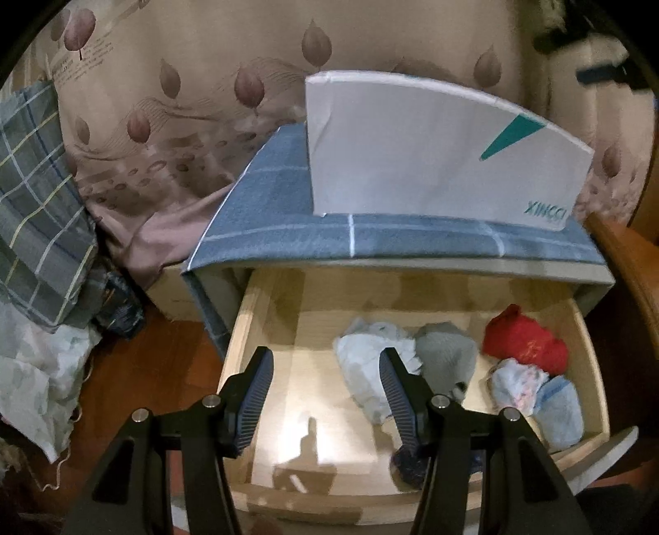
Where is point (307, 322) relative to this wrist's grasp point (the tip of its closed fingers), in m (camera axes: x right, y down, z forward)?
(-0.022, 0.015, 0.179)

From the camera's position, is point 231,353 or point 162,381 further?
point 162,381

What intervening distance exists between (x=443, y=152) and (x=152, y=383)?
78.7cm

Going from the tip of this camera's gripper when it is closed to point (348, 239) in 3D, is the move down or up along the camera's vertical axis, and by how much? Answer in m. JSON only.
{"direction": "up", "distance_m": 0.066}

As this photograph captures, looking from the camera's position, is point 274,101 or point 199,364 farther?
point 199,364

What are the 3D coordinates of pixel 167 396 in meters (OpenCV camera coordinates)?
(-0.415, 0.300, 0.522)

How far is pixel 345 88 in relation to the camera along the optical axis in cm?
13.1

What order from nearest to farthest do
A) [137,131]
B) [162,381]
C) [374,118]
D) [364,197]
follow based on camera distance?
[374,118], [364,197], [137,131], [162,381]

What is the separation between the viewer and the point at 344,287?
34.5 cm

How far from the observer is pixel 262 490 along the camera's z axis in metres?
0.16

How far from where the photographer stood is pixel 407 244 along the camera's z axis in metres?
0.18

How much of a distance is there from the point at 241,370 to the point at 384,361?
0.14 metres

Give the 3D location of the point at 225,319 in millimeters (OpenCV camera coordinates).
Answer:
(-110, 40, 260)

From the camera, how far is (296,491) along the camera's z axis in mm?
181

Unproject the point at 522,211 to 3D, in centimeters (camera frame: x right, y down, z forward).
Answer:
(20.0, -7.2, 19.2)

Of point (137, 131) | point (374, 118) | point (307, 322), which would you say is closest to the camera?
point (374, 118)

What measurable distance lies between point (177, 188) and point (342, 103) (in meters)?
0.56

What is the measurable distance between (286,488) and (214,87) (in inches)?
24.00

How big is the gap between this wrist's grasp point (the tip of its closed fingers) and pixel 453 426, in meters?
0.08

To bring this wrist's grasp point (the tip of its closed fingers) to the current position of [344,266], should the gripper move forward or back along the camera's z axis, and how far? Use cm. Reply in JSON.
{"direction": "forward", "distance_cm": 5.3}

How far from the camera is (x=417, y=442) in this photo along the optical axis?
6.3 cm

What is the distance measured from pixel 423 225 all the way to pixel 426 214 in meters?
0.02

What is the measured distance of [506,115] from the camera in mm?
125

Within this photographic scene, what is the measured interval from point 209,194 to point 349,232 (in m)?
0.51

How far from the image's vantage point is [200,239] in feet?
0.67

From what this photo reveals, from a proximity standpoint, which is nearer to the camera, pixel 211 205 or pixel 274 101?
pixel 274 101

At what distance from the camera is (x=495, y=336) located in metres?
0.25
